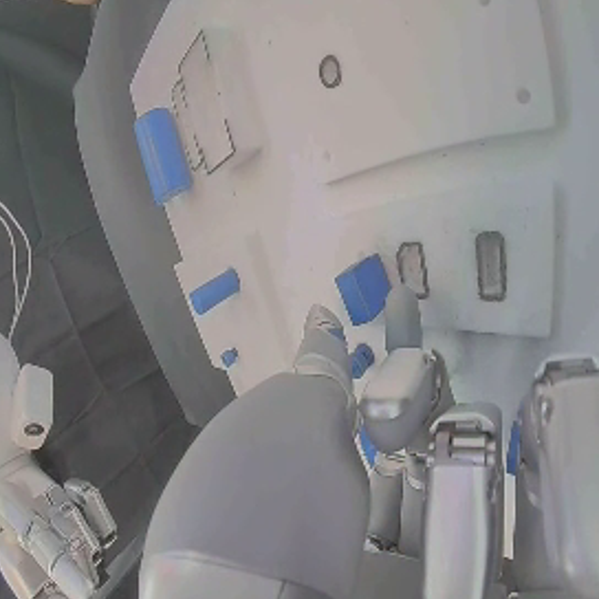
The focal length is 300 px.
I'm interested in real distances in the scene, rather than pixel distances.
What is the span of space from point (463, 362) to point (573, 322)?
0.055 metres

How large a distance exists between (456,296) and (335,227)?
0.070 meters

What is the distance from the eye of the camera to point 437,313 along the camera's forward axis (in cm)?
13.0

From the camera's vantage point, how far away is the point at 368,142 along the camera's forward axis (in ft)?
0.418

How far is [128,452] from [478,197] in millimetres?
1494

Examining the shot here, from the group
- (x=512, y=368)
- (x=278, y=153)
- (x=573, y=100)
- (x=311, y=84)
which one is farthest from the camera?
(x=278, y=153)

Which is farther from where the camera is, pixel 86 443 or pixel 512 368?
pixel 86 443

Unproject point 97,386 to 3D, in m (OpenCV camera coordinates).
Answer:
(-0.845, 0.245, 1.084)

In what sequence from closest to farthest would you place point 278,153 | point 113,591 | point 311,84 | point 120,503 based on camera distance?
point 311,84
point 278,153
point 113,591
point 120,503

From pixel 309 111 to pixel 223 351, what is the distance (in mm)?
230

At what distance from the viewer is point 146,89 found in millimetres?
265

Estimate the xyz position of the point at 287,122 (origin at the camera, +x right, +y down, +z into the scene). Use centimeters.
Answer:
(-0.8, -7.9, 16.0)

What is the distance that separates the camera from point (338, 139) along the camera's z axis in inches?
5.50

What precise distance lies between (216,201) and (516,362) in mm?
225

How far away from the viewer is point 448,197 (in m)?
0.110

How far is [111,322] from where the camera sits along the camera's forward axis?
3.606 ft

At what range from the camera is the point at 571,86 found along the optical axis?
6.6 cm

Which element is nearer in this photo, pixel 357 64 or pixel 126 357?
pixel 357 64

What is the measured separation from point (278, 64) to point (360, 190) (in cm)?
7.4

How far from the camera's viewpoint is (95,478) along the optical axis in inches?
40.49

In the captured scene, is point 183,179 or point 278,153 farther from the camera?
point 183,179

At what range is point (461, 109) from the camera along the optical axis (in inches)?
3.69

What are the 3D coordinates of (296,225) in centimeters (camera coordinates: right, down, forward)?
(-0.2, -3.6, 18.3)
